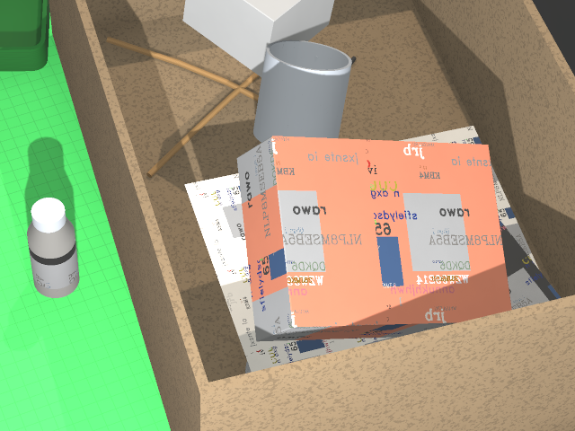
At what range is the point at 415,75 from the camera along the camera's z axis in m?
1.652

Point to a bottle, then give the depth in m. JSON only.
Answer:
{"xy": [52, 250], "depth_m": 1.403}

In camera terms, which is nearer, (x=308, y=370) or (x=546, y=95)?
(x=308, y=370)

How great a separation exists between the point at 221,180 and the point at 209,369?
17.4 centimetres

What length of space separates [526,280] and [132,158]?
375 mm

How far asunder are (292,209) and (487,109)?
0.398 m

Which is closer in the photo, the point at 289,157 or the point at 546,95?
the point at 289,157

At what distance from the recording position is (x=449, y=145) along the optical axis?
132.6cm

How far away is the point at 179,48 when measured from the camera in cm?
166.1

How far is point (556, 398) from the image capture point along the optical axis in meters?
1.337

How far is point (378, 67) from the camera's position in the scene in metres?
1.657

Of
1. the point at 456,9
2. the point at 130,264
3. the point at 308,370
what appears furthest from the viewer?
the point at 456,9

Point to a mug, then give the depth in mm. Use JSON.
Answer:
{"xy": [302, 91], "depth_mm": 1406}

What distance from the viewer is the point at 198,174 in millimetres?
1557

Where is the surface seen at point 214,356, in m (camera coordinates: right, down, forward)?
(-0.067, 0.130, 1.428)

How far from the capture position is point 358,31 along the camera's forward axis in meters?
1.688

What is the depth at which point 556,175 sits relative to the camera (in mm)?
1429

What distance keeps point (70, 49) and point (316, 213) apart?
39.8cm

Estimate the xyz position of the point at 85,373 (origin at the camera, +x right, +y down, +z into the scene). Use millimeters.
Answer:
(-183, 143, 1414)
